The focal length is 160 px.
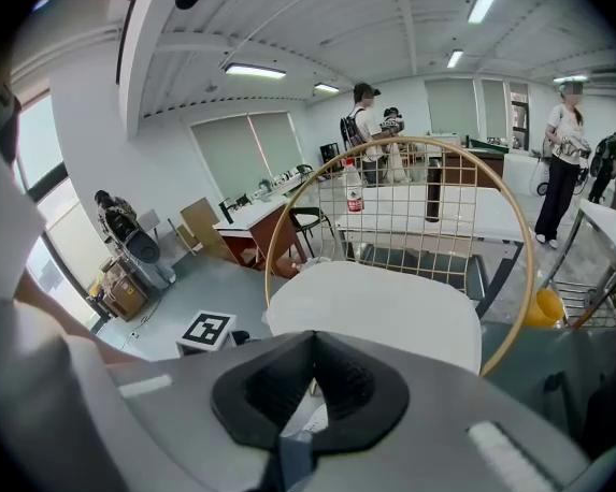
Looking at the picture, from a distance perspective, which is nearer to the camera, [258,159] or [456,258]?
[456,258]

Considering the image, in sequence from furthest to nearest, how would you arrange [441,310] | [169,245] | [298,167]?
[298,167], [169,245], [441,310]

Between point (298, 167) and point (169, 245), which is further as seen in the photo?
point (298, 167)

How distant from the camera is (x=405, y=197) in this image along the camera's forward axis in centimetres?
62.3

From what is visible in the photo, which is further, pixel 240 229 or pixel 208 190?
pixel 208 190

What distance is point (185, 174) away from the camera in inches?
104.16

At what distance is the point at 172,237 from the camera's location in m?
2.454

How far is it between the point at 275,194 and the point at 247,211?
3.363 metres

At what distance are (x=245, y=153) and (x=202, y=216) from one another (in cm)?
200.6

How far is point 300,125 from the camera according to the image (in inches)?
203.93

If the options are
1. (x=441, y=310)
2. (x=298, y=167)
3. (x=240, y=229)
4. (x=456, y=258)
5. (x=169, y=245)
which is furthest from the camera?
(x=298, y=167)

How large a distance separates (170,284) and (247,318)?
1763mm

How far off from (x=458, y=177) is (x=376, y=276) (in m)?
2.261

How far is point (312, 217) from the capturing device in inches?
65.25

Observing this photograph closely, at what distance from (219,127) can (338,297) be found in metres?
4.495

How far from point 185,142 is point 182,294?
295.5 centimetres

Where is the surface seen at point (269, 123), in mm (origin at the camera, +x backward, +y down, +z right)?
(-4161, -3673, -1179)

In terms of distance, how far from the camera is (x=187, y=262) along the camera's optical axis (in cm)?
227.8

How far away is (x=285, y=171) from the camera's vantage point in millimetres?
4995

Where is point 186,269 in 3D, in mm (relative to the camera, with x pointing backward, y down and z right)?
(-2101, 328, -1815)

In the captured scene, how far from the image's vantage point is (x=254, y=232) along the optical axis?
105.7 cm

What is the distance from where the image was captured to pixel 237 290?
132.3cm

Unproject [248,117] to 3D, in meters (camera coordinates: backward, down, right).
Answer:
(-3.613, -3.449, -1.607)
